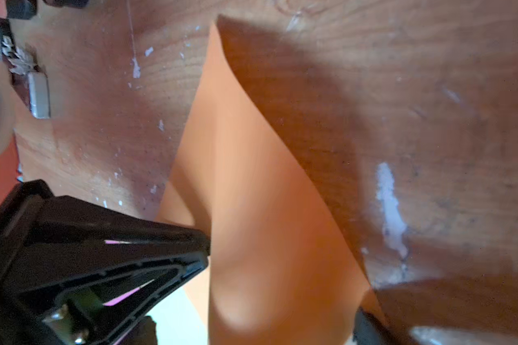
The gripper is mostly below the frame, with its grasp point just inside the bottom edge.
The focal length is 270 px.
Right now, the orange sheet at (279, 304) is 1.7 cm from the gripper tips.
